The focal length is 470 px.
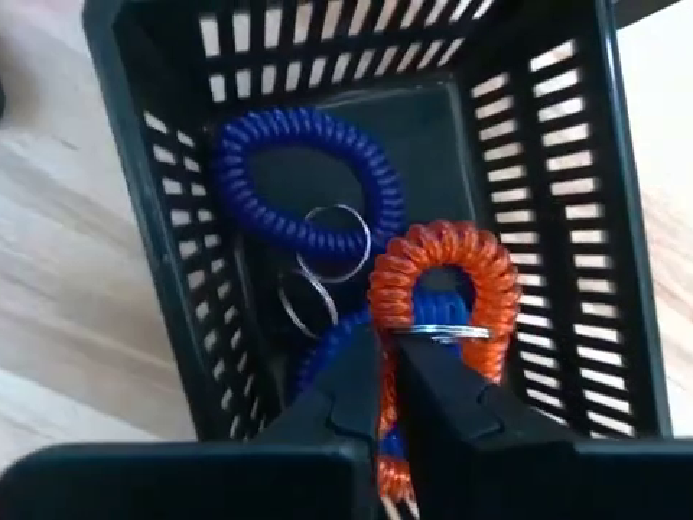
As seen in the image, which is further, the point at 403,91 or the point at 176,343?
the point at 403,91

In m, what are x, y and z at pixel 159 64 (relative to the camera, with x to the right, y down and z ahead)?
(-0.039, -0.041, 0.098)

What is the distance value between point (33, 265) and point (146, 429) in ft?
0.193

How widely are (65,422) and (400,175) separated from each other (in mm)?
127

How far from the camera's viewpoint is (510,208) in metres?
0.150

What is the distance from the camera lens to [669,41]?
18.0 cm

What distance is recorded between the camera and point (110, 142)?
0.447 ft

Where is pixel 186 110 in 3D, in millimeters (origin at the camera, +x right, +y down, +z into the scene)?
(-40, -38, 118)

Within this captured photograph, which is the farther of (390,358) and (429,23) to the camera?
(429,23)

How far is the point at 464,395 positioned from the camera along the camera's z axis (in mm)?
70

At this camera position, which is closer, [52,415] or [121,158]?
[121,158]

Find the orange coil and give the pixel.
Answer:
(445, 295)

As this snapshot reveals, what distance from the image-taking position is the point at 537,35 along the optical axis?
123mm

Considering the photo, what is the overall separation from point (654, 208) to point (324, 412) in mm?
179

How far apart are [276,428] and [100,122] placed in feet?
0.376

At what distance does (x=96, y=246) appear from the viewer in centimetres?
13.7

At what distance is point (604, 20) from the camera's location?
4.33 inches

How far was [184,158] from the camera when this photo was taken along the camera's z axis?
0.112 meters
